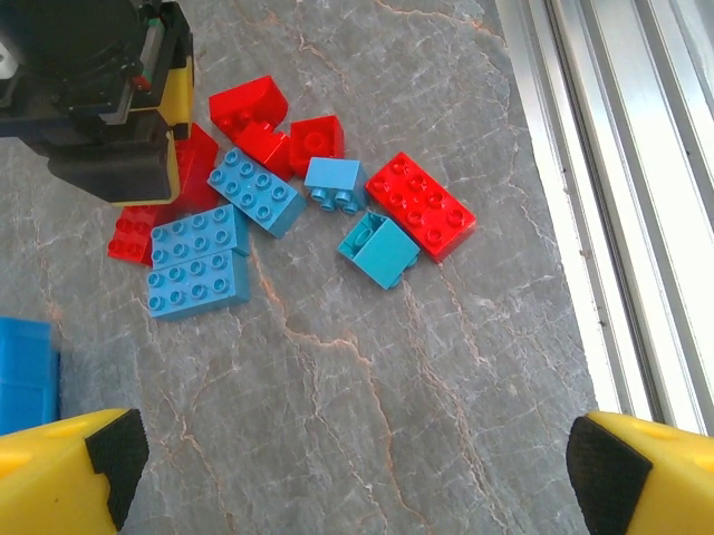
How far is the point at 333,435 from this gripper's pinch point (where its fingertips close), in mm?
170

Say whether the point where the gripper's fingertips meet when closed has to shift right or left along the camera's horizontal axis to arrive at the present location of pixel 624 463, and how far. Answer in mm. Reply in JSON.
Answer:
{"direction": "right", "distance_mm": 47}

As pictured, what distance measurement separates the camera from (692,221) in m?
0.231

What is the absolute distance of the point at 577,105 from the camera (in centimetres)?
26.9

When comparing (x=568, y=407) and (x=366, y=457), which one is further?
(x=366, y=457)

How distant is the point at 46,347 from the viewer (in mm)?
292

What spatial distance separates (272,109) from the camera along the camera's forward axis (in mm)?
307

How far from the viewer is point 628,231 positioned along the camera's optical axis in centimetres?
23.9

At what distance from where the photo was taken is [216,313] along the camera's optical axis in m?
0.294

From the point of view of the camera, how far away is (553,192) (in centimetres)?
25.4

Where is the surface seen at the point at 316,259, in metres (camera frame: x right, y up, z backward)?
(-0.023, 0.006, -0.284)

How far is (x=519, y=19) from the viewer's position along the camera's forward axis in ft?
0.959

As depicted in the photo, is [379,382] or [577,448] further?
[379,382]

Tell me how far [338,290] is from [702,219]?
0.664ft

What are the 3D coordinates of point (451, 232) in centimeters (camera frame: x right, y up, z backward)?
(5.6, 2.0, -24.6)

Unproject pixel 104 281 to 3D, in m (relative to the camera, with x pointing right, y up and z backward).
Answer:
(-0.186, -0.010, -0.328)

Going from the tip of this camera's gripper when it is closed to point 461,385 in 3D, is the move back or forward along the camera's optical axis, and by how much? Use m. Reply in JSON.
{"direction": "forward", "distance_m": 0.147}

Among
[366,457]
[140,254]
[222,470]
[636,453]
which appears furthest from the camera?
[140,254]

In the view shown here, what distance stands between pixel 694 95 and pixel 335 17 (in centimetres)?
24.3

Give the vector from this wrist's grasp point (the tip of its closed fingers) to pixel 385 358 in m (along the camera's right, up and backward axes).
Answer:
(0.019, -0.018, -0.162)

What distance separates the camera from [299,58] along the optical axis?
1.091 feet

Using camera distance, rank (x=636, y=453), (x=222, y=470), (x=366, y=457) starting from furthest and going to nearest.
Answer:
1. (x=222, y=470)
2. (x=366, y=457)
3. (x=636, y=453)

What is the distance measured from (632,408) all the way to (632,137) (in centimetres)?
15.1

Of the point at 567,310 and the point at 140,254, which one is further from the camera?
the point at 140,254

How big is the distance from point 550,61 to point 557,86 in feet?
0.063

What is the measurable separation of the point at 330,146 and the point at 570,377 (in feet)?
0.638

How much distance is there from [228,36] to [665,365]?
1.250ft
